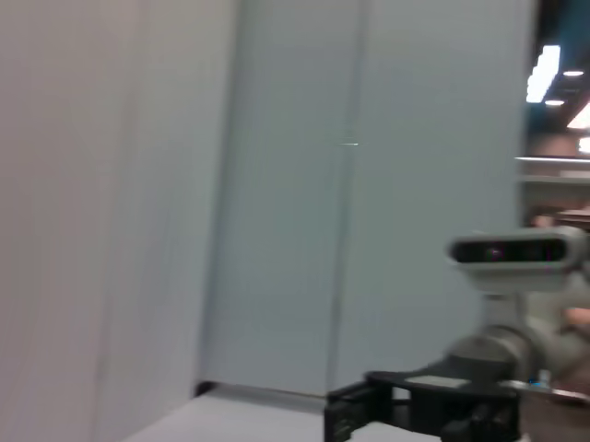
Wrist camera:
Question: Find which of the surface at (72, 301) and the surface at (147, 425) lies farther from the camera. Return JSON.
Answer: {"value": "surface at (147, 425)"}

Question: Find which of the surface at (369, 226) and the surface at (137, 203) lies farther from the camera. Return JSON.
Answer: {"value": "surface at (369, 226)"}

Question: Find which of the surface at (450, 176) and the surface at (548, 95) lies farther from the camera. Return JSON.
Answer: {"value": "surface at (548, 95)"}

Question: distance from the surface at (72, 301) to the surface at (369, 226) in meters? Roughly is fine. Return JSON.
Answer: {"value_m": 0.7}

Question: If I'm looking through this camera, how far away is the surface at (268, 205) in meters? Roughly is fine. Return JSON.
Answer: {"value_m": 1.5}

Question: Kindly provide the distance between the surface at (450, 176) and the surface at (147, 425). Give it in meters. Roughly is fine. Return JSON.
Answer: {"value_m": 0.9}

